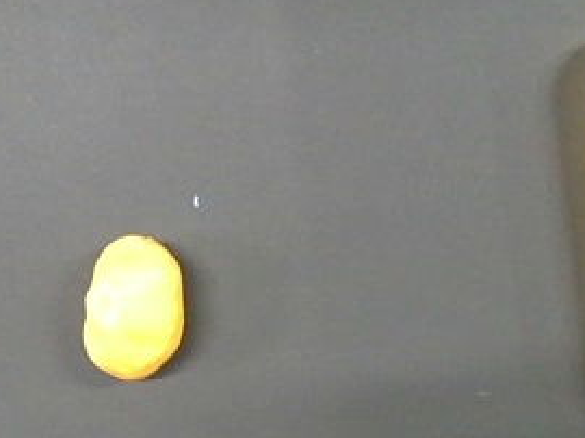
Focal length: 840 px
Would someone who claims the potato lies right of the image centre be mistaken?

yes

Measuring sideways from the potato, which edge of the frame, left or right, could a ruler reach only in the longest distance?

right

